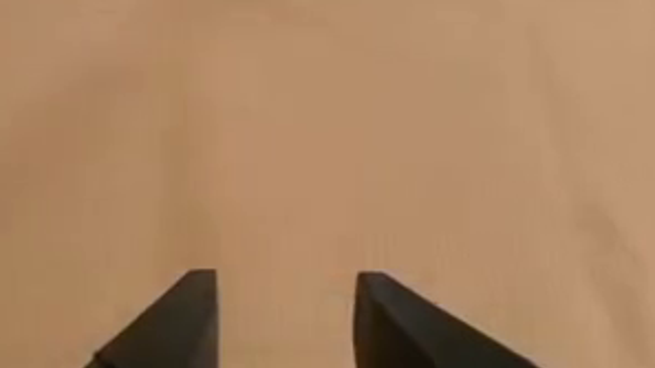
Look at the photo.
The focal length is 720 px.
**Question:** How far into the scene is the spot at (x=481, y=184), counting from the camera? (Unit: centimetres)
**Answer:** 26.7 cm.

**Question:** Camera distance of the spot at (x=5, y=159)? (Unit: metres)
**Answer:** 0.176 m.

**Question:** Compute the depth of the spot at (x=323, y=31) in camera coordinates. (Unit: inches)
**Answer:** 10.1 in.

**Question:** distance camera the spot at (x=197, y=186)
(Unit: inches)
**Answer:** 8.0 in.

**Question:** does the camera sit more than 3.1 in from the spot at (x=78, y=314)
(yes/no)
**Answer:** Yes.

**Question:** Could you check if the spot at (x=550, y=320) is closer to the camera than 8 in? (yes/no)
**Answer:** No.

